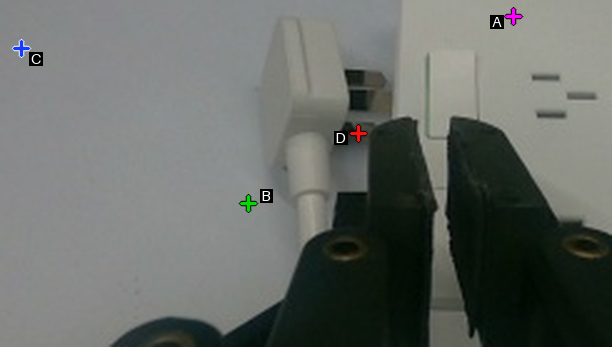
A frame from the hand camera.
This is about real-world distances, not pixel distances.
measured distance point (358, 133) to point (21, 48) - 13.3cm.
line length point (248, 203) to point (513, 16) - 9.7cm.
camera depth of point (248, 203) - 16.7cm.
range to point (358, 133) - 16.9cm.
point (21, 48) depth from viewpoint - 21.4cm.
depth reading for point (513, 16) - 15.3cm.
